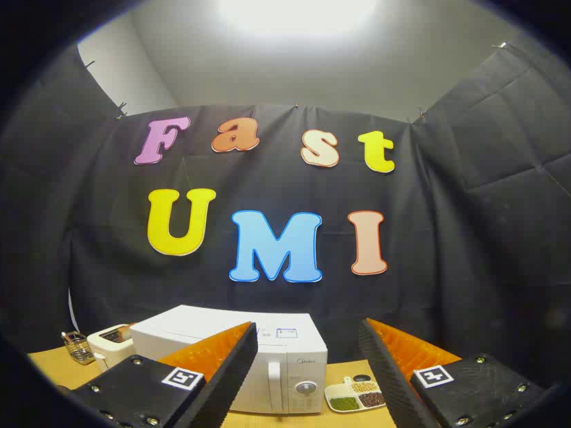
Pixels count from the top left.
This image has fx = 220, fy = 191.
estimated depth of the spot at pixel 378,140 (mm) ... 1015
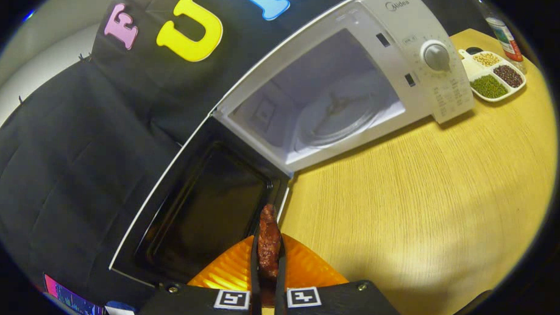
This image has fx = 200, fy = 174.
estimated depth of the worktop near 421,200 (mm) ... 220
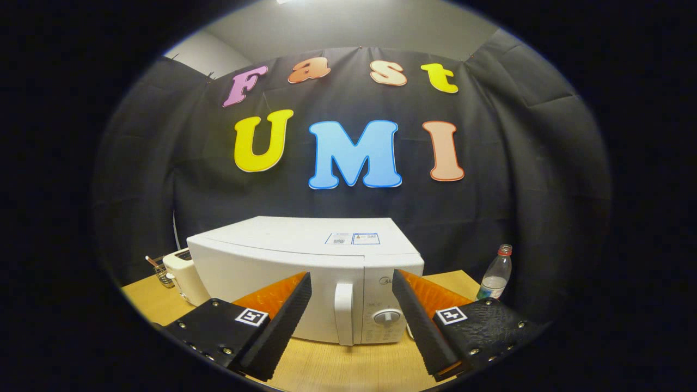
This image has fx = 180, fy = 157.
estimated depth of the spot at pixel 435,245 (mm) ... 610
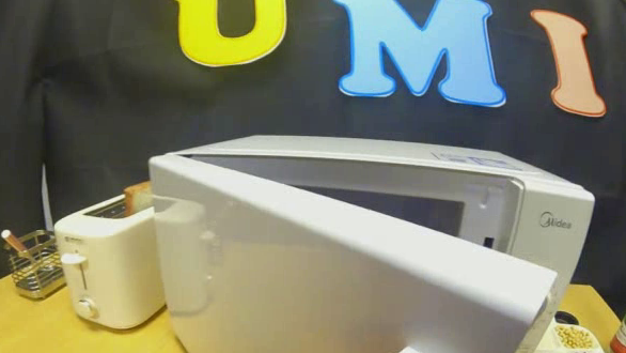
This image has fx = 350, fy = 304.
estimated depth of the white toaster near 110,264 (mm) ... 343
